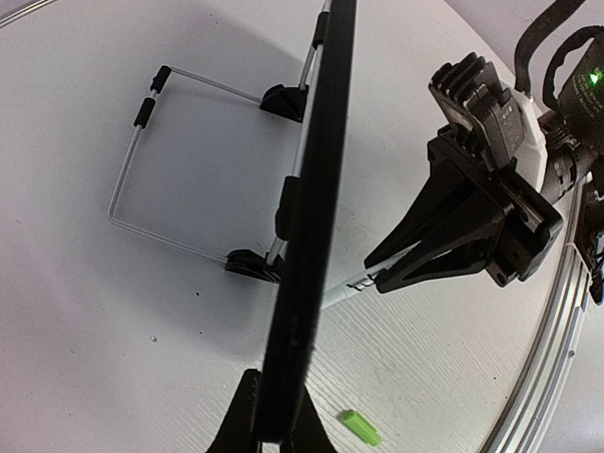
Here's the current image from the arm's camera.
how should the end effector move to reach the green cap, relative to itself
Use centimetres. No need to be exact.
6 right, 17 down, 8 forward
